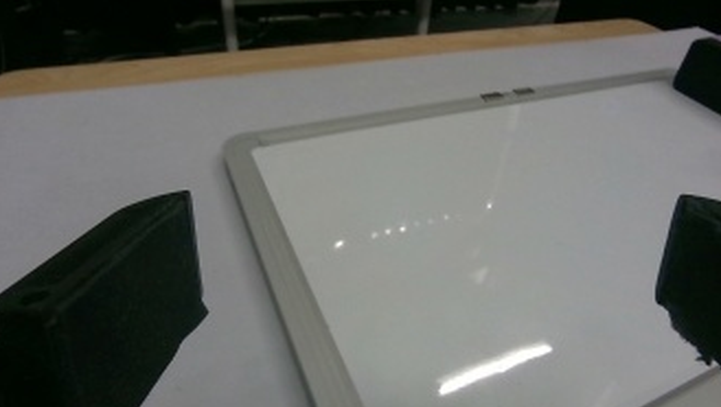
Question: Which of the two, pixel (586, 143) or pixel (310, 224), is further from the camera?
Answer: Pixel (586, 143), it's more distant.

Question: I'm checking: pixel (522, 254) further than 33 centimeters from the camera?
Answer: no

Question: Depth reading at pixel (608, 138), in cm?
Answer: Around 34.9 centimeters.

